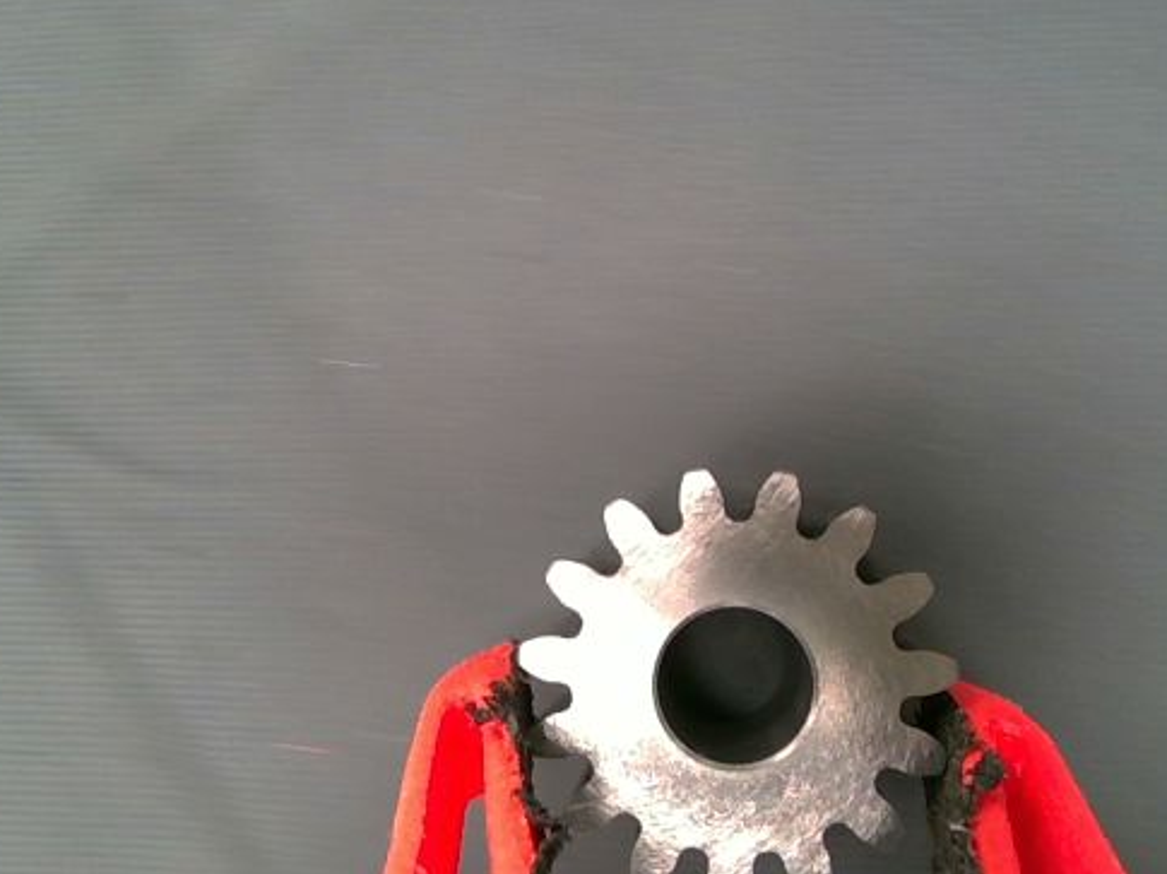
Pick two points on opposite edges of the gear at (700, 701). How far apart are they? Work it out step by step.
Physical span ≈ 3.2 cm
Endpoints: (558, 748), (890, 640)
Span in pixels = √((890 - 558)² + (748 - 640)²) = 349 px
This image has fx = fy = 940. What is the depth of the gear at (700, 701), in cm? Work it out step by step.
Depth = focal length × physical span / span in pixels = 940 × 3.2 / 349 = 8.6 cm
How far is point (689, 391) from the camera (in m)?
0.116
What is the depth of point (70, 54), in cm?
12.6
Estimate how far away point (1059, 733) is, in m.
0.110
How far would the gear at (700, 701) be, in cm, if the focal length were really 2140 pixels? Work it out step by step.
Depth = focal length × physical span / span in pixels = 2140 × 3.2 / 349 = 19.6 cm
